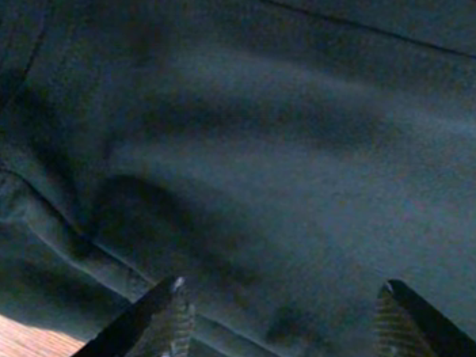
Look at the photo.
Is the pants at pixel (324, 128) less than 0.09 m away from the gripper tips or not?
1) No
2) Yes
2
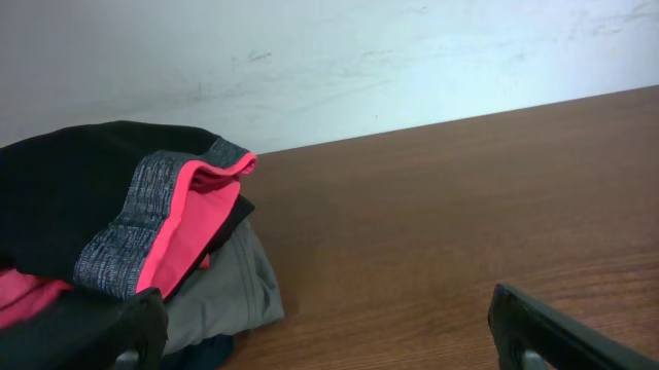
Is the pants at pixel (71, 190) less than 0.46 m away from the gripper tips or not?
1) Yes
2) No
1
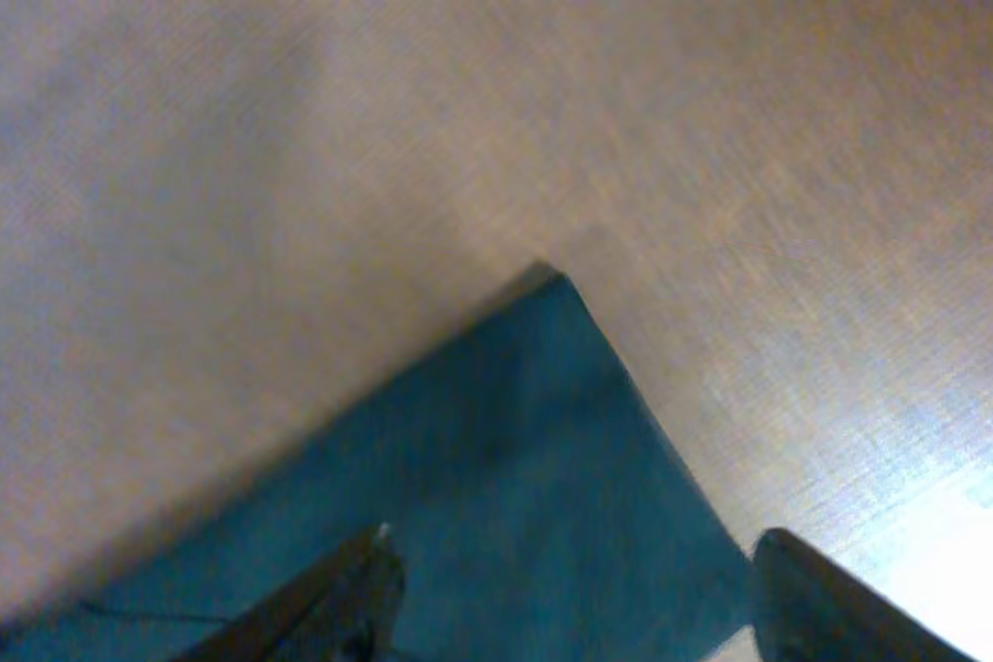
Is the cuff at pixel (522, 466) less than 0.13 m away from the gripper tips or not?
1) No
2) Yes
2
